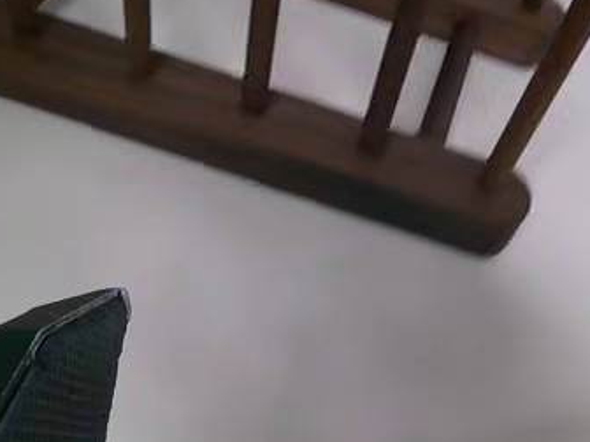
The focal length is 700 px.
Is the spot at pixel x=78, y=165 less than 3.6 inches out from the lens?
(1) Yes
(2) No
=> (2)
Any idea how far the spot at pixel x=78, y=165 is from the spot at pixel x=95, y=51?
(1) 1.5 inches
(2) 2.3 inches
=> (1)
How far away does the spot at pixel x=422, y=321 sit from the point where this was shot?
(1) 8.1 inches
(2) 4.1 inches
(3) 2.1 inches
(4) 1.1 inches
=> (1)
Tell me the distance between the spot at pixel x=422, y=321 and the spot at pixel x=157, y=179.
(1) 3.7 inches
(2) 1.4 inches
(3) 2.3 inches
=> (1)
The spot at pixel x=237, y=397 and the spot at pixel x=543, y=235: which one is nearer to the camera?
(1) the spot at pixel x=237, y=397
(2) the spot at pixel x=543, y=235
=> (1)
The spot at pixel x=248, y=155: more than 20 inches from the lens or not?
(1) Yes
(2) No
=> (2)
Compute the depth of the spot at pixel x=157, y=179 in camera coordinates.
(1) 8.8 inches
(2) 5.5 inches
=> (1)
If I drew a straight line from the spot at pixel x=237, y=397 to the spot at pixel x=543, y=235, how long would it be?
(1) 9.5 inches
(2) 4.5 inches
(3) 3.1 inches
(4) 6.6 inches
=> (2)
